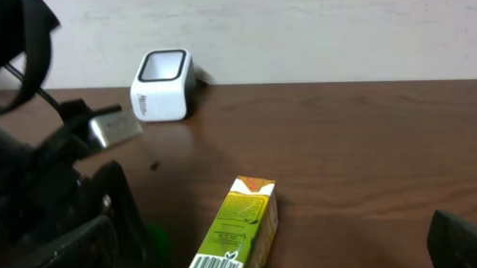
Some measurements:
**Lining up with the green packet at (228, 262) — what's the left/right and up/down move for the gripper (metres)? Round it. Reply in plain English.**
The offset is 0.03 m to the left and 0.10 m down.

